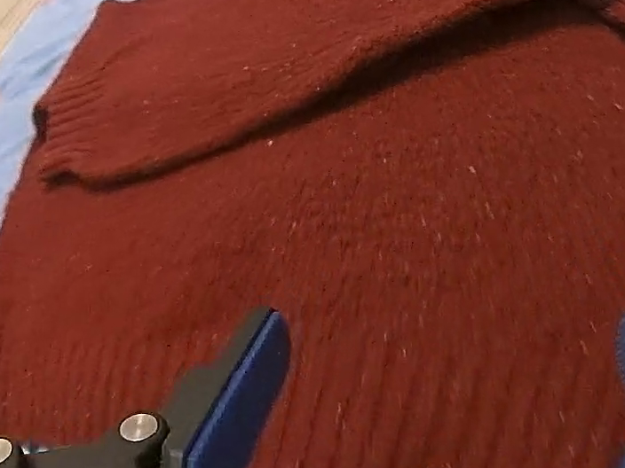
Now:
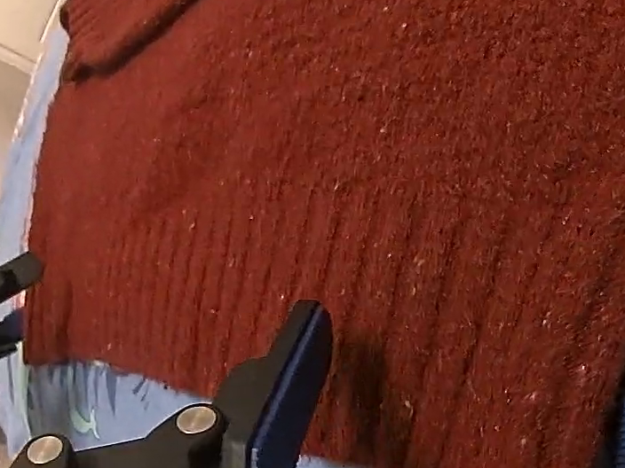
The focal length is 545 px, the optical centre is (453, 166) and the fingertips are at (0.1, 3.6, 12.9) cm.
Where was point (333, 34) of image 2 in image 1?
[375, 228]
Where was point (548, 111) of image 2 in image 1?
[543, 306]
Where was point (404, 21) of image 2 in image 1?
[439, 234]
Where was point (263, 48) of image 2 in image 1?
[306, 224]
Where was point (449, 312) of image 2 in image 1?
[479, 418]
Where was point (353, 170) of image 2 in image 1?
[399, 329]
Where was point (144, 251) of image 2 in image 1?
[163, 363]
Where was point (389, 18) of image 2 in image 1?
[426, 229]
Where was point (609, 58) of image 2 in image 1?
[580, 278]
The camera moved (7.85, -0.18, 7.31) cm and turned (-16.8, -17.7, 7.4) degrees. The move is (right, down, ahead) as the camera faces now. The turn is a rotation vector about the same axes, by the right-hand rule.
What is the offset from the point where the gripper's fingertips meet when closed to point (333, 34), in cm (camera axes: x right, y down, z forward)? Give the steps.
In image 1: (375, 228)
Lens distortion: small
Without the rotation = (375, 228) rotated by (16.8, 17.7, -7.4) degrees = (544, 64)
Parallax in x = 544 − 333 = 211 px
Pixels from centre = 544 − 453 = 91 px
Depth = (focal length × move right − pixels from centre × move ahead) / parallax = (545 × 7.85 − 91 × 7.31) / 211 = (4278.25 − 665.21) / 211 = 3613.04 / 211 = 17.1 cm
Right of the camera ≈ -3.9 cm
Down from the camera ≈ -4.4 cm
From the fingertips = (right, down, depth) − fingertips = (-3.9, -4.4, 17.1) − (0.1, 3.6, 12.9) = (-4.0, -8.0, 4.2) cm
Between the fingers? no
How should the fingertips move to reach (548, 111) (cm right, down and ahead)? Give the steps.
In image 1: (543, 306)
Lens distortion: small
Without the rotation = (543, 306) rotated by (16.8, 17.7, -7.4) degrees = (735, 123)
Parallax in x = 735 − 548 = 187 px
Pixels from centre = 735 − 453 = 282 px
Depth = (focal length × move right − pixels from centre × move ahead) / parallax = (545 × 7.85 − 282 × 7.31) / 187 = (4278.25 − 2061.42) / 187 = 2216.83 / 187 = 11.9 cm
Right of the camera = (x − centre x) × depth / focal length = (548 − 453) × 11.9 / 545 = 2.1 cm
Down from the camera = (y − centre y) × depth / focal length = (111 − 166) × 11.9 / 545 = -1.2 cm
From the fingertips = (right, down, depth) − fingertips = (2.1, -1.2, 11.9) − (0.1, 3.6, 12.9) = (2.0, -4.8, -1.0) cm
Between the fingers? no
